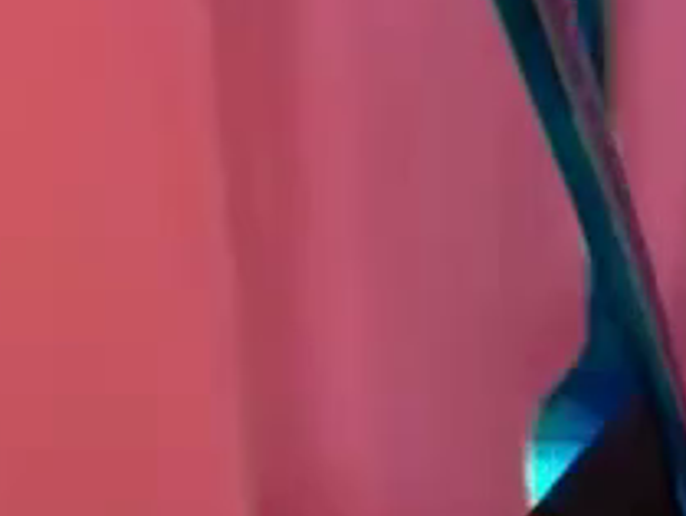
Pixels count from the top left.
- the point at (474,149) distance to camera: 6.1 inches
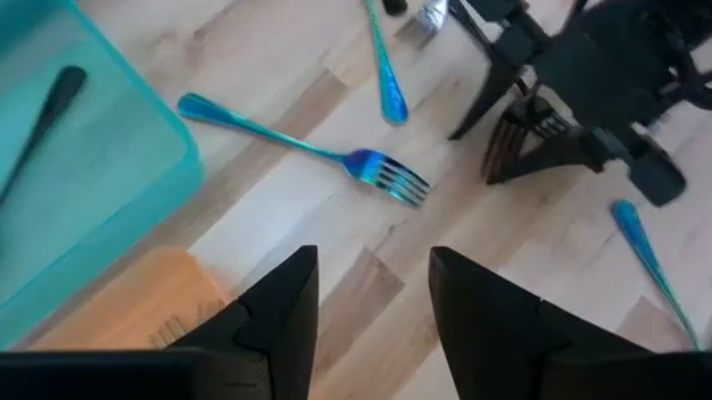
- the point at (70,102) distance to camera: 12.8 inches
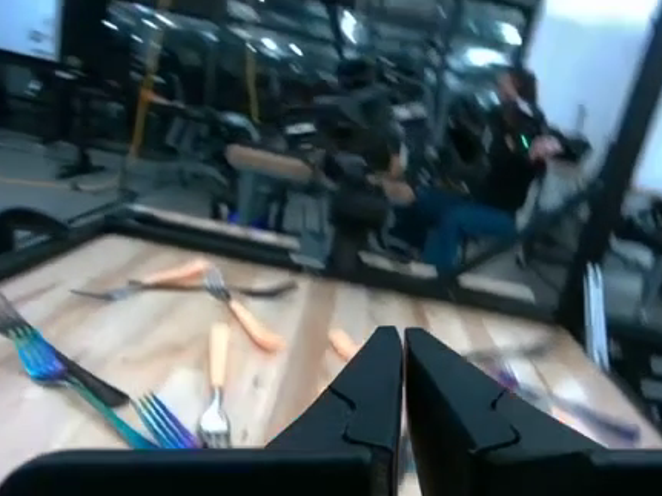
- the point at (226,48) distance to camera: 177.2 inches
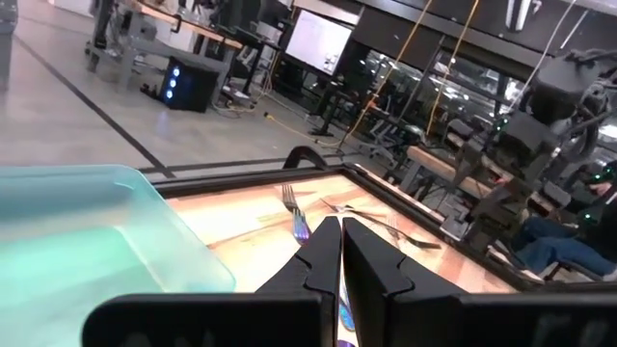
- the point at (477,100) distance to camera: 171.8 inches
